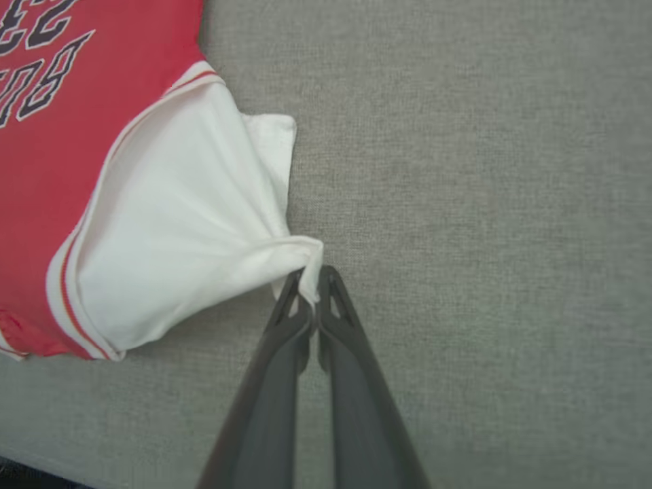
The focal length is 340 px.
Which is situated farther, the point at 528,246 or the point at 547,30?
the point at 547,30

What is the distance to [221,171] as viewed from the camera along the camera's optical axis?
13.9cm

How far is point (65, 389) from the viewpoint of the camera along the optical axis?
6.26 inches

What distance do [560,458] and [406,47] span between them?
0.628 feet

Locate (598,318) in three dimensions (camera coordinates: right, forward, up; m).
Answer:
(0.105, 0.132, -0.028)

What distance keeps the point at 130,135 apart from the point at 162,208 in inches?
1.65

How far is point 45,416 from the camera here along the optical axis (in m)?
0.160

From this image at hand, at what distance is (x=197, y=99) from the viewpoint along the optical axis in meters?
0.150

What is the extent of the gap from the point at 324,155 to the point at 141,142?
3.32 inches

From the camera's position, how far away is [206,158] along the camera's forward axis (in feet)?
0.462

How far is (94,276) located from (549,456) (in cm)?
18.8

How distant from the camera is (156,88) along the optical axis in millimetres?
163

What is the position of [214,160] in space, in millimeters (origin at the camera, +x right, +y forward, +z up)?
(-48, 141, 36)

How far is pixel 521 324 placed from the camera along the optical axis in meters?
0.135

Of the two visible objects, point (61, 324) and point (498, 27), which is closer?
point (61, 324)

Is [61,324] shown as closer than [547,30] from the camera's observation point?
Yes

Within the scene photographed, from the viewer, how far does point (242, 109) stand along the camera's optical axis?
0.567ft

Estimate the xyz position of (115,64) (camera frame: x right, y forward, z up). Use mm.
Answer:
(-120, 177, 102)

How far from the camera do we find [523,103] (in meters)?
0.155

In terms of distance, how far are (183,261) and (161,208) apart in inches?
1.04

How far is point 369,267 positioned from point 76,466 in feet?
0.590
